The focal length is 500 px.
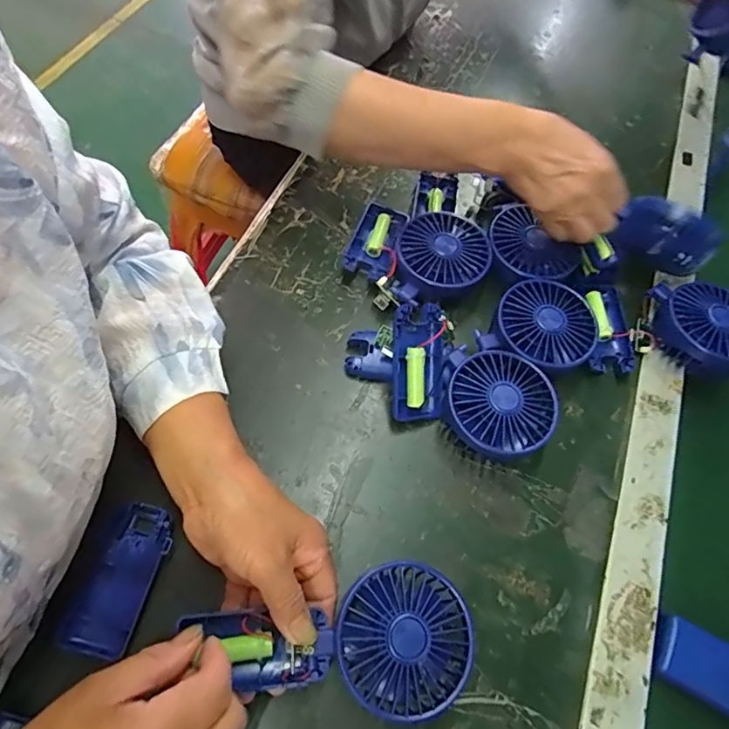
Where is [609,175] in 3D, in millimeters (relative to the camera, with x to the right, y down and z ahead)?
(198, -153, 403)

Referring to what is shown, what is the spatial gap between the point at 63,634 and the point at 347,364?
0.904ft

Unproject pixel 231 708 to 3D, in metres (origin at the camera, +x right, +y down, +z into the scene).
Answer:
(-0.069, 0.179, 0.259)

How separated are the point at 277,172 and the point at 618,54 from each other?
0.515 metres

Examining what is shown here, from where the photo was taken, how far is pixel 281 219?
20.31 inches

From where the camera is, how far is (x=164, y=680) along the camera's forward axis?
25.6 cm

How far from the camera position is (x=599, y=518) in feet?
1.295

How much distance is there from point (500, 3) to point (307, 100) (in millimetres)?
530

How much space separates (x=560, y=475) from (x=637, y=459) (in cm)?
6.9

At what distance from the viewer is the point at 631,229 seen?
1.546 feet

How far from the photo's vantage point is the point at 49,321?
25.1 centimetres

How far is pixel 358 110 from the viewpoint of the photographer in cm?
40.4

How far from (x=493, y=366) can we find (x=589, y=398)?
0.106m

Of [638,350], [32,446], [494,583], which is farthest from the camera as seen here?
[638,350]

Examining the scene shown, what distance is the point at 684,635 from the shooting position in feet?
1.160

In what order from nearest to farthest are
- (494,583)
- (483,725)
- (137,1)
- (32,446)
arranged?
(32,446)
(483,725)
(494,583)
(137,1)

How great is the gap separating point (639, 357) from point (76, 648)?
1.623 feet

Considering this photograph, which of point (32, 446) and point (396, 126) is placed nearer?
point (32, 446)

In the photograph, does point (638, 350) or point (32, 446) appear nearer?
point (32, 446)

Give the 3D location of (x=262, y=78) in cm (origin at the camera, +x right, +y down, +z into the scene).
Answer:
(-7.9, -22.2, 38.6)

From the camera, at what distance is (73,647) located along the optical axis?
0.321m

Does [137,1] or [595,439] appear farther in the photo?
[137,1]

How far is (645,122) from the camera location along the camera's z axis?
0.613 meters
